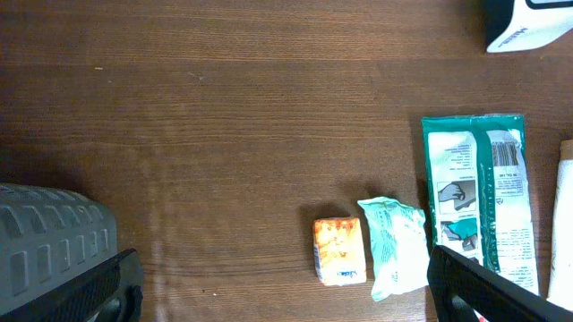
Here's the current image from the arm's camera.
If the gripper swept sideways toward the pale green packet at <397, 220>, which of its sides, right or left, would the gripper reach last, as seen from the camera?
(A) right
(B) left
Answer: (A) right
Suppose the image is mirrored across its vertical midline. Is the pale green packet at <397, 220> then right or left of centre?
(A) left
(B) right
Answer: (A) left
